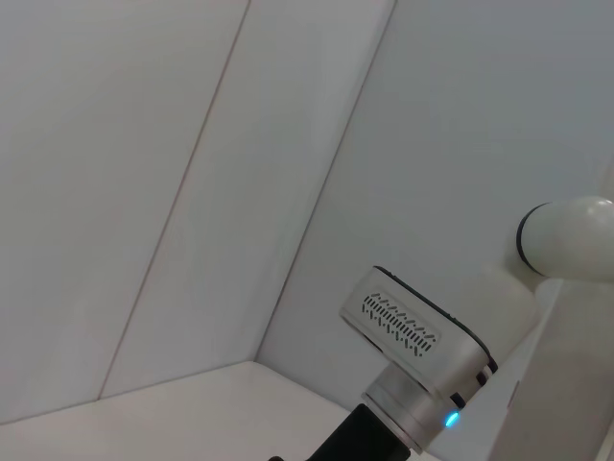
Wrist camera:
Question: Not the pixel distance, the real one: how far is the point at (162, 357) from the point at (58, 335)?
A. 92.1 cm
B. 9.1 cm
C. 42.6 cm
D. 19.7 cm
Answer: D

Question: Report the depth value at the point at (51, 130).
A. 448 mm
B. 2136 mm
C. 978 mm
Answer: A

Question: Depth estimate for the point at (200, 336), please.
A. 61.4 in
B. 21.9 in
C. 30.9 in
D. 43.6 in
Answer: C

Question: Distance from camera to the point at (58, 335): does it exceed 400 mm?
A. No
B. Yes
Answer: B

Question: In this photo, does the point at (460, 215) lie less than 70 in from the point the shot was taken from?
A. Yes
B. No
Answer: A

